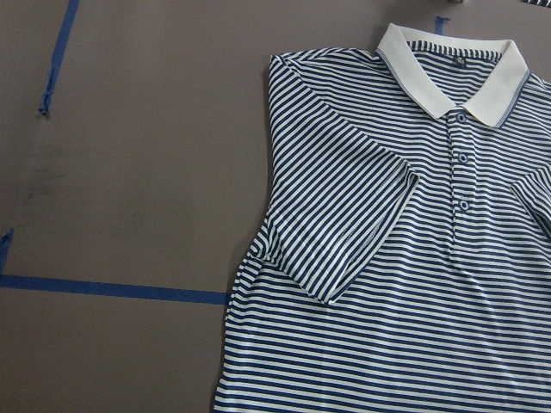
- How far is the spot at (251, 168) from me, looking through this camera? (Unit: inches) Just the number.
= 14.9
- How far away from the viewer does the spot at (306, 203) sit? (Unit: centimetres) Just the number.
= 36.9
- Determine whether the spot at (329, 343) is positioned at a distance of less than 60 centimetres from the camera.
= Yep.
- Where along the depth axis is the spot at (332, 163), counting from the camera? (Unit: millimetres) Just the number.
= 394
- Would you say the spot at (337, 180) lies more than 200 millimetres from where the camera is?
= Yep.
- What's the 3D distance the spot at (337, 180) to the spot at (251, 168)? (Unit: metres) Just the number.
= 0.083
